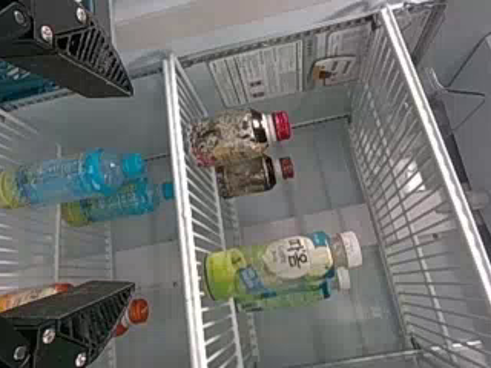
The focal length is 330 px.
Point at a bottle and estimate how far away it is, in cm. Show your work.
Location: (83, 175)
Edge pixels: (64, 158), (71, 200)
Apparent span = √((71 − 64)² + (200 − 158)²) = 43 px
Physical span ≈ 5.8 cm
Distance from the camera = focal length × physical span / apparent span = 330 × 5.8 / 43 = 44.5 cm
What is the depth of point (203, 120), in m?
0.426
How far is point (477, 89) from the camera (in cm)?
56.7
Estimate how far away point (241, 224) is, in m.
0.705
